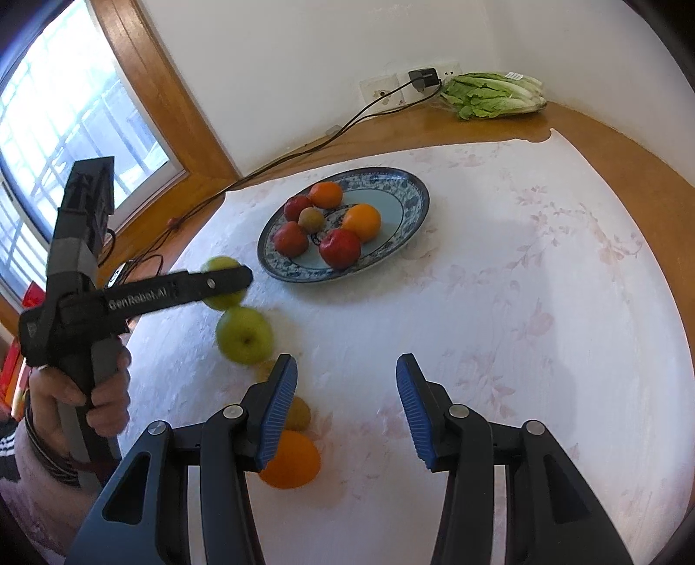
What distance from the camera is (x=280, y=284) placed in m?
0.244

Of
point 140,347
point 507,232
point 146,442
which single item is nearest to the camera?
point 146,442

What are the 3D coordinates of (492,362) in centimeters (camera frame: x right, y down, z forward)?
(8.4, 3.9, 13.7)

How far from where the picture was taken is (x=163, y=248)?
0.485 metres

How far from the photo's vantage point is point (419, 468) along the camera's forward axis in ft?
0.380

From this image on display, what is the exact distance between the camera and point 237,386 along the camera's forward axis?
189 mm

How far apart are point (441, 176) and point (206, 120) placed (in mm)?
498

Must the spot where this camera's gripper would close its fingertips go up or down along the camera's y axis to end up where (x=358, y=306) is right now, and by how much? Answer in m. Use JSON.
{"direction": "up", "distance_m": 0.029}

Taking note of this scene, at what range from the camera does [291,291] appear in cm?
23.3

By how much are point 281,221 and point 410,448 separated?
10.29 inches

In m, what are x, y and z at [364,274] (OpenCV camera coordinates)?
(0.013, -0.017, 0.215)

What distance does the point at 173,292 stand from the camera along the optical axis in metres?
0.122

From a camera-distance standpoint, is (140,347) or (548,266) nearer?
(548,266)

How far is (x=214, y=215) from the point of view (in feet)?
1.444

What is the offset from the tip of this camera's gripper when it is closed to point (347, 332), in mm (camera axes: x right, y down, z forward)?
(-1, -11, 58)

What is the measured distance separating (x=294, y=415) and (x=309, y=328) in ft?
0.239

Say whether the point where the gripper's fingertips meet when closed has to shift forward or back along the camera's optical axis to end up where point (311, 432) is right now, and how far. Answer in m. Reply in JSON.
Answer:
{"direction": "forward", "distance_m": 0.020}

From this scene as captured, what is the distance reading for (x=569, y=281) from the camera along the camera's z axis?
0.141 meters

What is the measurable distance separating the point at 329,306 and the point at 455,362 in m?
0.104

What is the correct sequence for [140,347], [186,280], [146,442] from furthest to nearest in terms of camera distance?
[140,347] > [186,280] > [146,442]

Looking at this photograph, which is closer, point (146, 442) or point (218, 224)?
point (146, 442)

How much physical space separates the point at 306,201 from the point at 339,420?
0.215 m

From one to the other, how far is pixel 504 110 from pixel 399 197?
31.9cm

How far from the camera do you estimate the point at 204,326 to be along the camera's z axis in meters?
0.247

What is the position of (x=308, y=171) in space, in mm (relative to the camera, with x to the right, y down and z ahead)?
(-66, -208, 412)

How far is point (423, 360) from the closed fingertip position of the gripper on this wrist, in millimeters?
52
